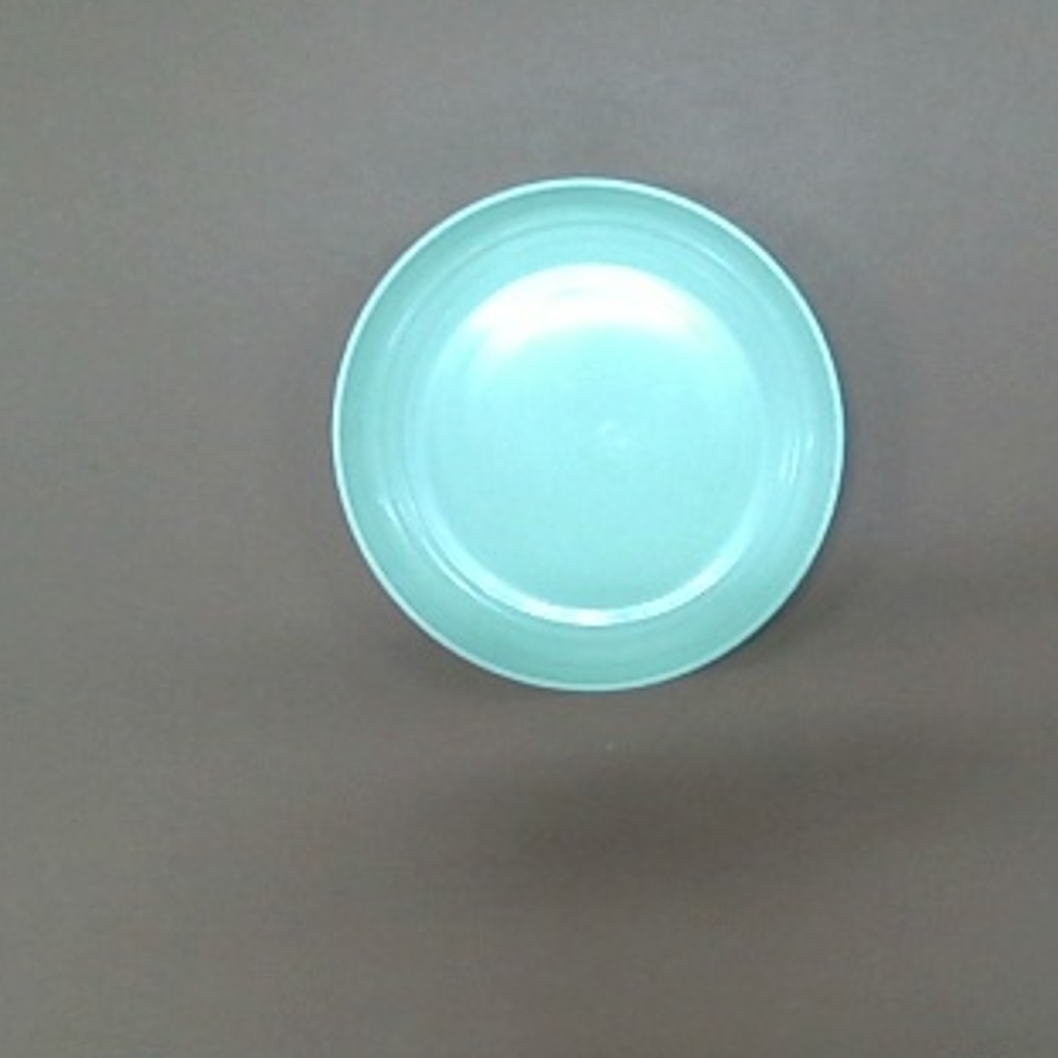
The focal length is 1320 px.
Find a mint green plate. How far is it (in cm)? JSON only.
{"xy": [590, 409], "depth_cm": 52.2}
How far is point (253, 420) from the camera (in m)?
0.537
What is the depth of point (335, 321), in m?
0.528
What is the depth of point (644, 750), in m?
0.555
